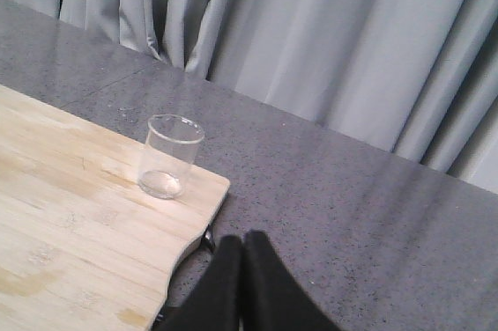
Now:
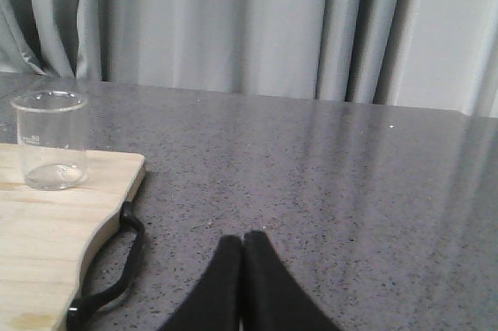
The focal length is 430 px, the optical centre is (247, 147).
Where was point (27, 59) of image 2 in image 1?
[150, 43]
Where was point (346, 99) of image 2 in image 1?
[422, 162]
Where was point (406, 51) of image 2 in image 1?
[497, 136]
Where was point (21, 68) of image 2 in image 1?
[143, 48]
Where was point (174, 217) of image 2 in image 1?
hidden
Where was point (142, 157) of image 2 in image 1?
[228, 182]
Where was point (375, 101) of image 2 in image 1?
[449, 172]
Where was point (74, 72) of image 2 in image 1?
[184, 65]
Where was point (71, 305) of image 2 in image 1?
[160, 312]
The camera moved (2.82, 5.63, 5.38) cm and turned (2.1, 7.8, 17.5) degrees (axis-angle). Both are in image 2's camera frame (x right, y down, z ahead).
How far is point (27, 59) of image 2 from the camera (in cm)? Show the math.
In image 1: (150, 43)
Lens distortion: small
Without the rotation = (150, 43) rotated by (-2.1, -7.8, -17.5) degrees = (62, 99)
Parallax in y = 99 - 59 = 40 px
Pixels from centre = 99 - 147 = -48 px
Depth = (focal length * move down - pixels from centre * move ahead) / parallax = (430 * 5.63 - (-48) * 5.38) / 40 = (2420.9 - (-258.24)) / 40 = 2679.14 / 40 = 67.0 cm
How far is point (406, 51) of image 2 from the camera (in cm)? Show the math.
In image 1: (497, 136)
Lens distortion: small
Without the rotation = (497, 136) rotated by (-2.1, -7.8, -17.5) degrees = (413, 91)
Parallax in y = 91 - 51 = 40 px
Pixels from centre = 91 - 147 = -56 px
Depth = (focal length * move down - pixels from centre * move ahead) / parallax = (430 * 5.63 - (-56) * 5.38) / 40 = (2420.9 - (-301.28)) / 40 = 2722.18 / 40 = 68.1 cm
